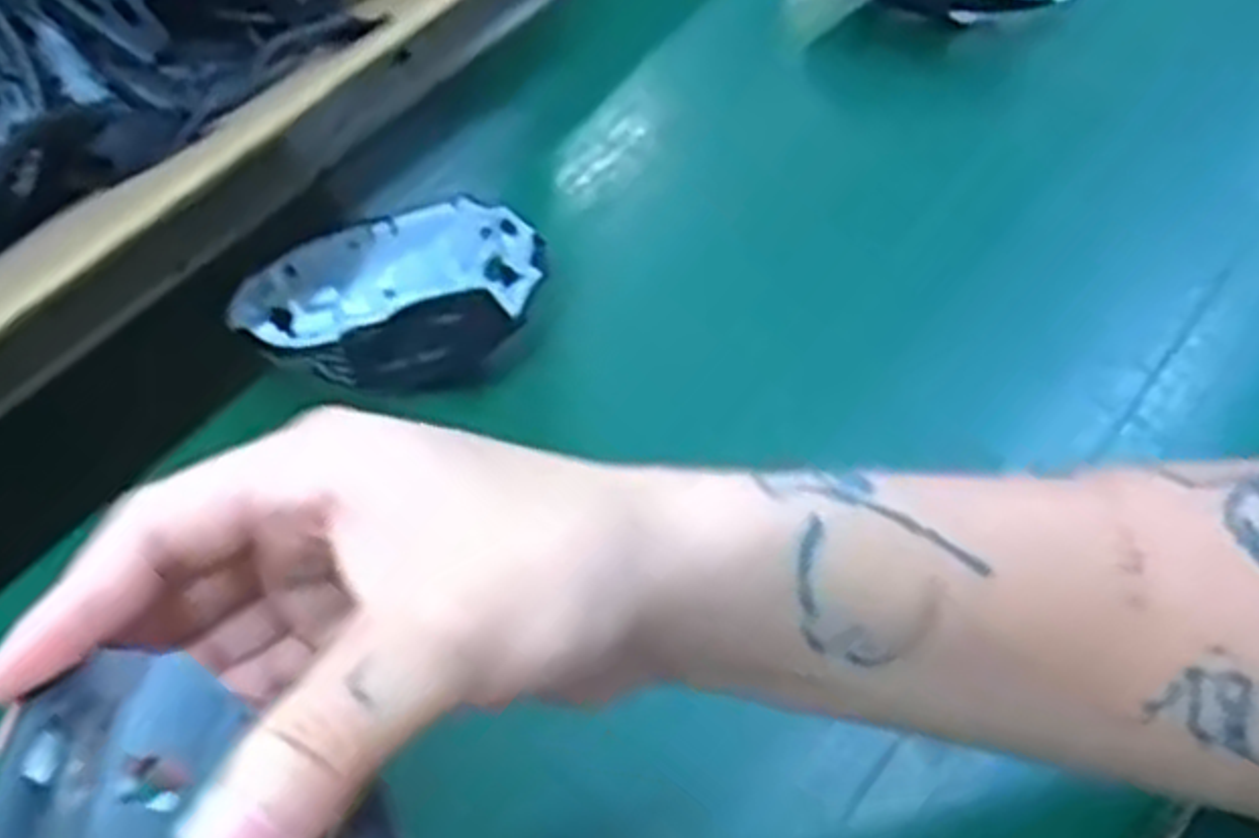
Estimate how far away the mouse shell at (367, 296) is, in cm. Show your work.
Edges: (230, 328), (544, 243)
Actual span ≈ 12.1 cm
Span in the image = √((544 - 230)² + (328 - 243)²) = 325 px
Focal length ≈ 1390 px
Distance = focal length · actual span / span in the image = 1390 · 12.1 / 325 = 51.8 cm
